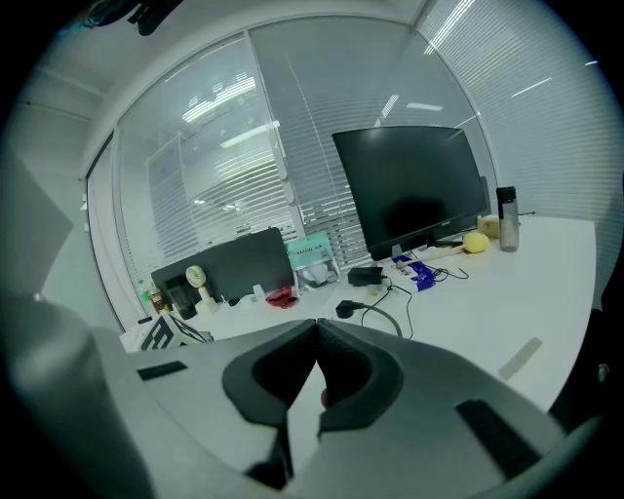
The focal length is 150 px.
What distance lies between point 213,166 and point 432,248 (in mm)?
970

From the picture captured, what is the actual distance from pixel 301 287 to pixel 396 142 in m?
0.569

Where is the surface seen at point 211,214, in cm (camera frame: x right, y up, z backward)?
(-47.2, 14.8, -57.7)

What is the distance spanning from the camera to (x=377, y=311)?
0.238m

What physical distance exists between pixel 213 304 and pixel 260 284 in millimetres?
236

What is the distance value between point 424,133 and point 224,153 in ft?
2.650

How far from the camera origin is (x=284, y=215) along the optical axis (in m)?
0.571

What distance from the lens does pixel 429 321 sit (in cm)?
21.7

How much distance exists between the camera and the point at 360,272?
0.377m

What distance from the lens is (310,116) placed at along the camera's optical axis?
19.63 inches

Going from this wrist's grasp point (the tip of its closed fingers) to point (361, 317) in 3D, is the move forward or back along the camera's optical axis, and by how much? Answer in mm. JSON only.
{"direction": "forward", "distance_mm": 178}

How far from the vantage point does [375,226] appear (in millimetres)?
397

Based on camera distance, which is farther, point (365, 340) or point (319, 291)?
point (319, 291)

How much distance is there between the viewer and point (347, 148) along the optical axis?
1.214ft

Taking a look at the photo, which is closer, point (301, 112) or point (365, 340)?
point (365, 340)

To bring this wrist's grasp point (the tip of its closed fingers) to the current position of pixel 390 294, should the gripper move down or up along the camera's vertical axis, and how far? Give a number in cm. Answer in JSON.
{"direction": "down", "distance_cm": 6.1}

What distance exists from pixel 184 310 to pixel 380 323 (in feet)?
2.475

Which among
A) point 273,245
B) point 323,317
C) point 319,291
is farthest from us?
point 273,245

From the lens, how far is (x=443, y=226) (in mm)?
402

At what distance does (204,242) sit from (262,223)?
12.40 inches

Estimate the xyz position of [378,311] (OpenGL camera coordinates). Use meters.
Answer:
(0.112, -0.113, -0.236)

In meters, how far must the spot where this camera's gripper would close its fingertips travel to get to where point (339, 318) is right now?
0.207

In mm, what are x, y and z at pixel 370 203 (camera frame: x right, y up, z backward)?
(153, 125, -390)

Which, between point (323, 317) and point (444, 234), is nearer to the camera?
point (323, 317)

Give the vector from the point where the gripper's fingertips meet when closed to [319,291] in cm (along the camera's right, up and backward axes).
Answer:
(2.0, -9.4, -37.0)

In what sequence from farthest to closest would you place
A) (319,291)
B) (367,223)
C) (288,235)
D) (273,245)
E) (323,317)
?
(288,235) > (273,245) > (319,291) > (367,223) > (323,317)

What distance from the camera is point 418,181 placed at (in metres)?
0.385
